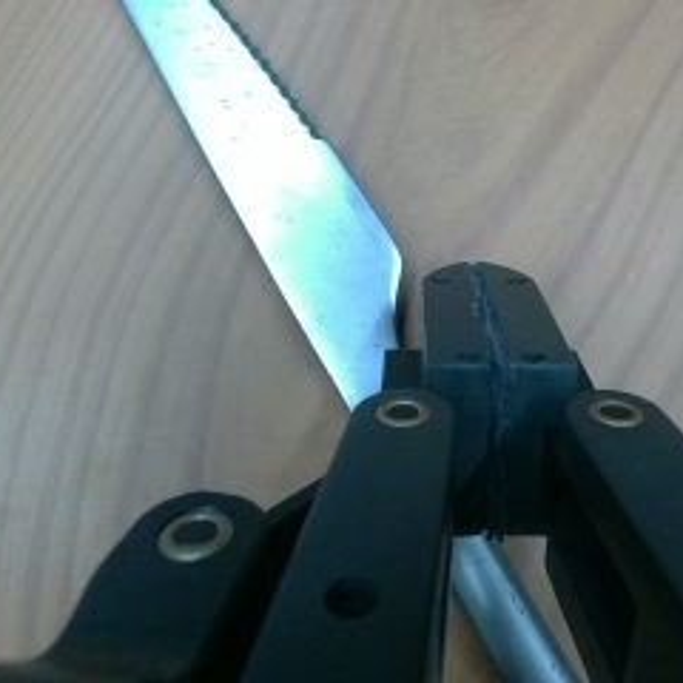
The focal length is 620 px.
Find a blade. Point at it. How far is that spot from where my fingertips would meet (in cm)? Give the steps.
Where the fingertips would meet: at (457, 315), depth ≈ 10.8 cm
Blade: at (314, 226), depth ≈ 11.3 cm
Forward = object depth - fingertip depth = 11.3 - 10.8 = 0.5 cm
Right of the fingertips ≈ -2.6 cm
Down from the fingertips ≈ -1.7 cm
Total distance = √(forward² + right² + down²) = √(0.5² + (-2.6)² + (-1.7)²) = 3.1 cm
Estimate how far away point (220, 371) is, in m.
0.111
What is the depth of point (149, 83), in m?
0.116
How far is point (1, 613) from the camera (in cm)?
10.6
